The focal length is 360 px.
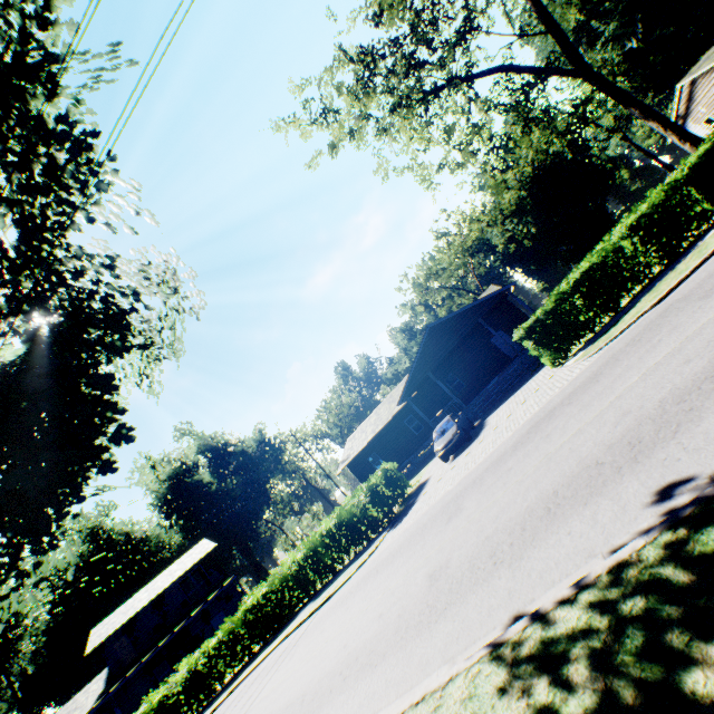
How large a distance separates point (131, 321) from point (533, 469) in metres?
15.3

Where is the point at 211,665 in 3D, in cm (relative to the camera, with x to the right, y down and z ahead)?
(-760, 1611, 1864)

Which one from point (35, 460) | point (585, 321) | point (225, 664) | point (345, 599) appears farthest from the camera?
point (225, 664)

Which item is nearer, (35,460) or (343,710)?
(343,710)

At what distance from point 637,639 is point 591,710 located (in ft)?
2.00

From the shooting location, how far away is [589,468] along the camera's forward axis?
5.79 metres

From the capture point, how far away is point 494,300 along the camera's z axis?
77.3ft

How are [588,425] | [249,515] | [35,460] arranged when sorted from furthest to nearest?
[249,515] > [35,460] > [588,425]

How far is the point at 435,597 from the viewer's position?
655 centimetres

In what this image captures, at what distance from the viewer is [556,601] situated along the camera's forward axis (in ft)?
12.3

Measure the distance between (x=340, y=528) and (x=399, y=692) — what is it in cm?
1417

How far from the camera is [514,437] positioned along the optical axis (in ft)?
37.0

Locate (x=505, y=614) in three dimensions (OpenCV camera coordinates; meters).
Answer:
(1.88, 3.24, 4.50)

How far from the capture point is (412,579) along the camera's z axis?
8367 mm

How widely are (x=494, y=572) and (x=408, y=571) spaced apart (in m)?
4.17

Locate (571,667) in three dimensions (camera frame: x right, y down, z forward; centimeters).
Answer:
(179, 260, 298)

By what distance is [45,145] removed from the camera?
7172 mm

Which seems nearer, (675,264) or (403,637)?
(403,637)

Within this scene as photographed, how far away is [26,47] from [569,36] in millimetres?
60180

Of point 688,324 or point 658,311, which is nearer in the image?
point 688,324

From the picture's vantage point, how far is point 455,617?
541 cm

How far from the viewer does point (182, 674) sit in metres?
18.4

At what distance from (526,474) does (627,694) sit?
573 centimetres
